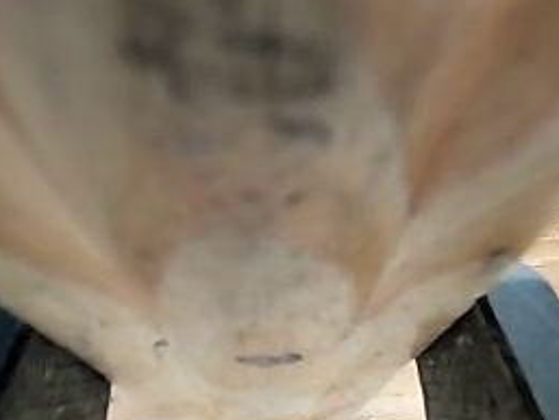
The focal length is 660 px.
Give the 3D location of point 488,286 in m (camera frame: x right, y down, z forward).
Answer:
(0.021, 0.008, 0.067)

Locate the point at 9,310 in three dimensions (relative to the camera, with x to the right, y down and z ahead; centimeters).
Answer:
(-2.7, 1.0, 6.4)

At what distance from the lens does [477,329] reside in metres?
0.068

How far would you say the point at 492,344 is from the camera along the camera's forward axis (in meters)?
0.065

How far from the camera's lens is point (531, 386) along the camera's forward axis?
0.202 feet

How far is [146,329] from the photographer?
66mm

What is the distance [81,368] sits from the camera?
7.1 centimetres

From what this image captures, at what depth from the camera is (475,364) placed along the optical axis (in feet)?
0.224

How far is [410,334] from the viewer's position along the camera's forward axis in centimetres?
7.1

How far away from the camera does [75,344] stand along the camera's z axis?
6.8 centimetres

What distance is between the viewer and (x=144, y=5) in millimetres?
44

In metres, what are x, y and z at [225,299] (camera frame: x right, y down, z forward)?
(-0.005, 0.008, 0.061)
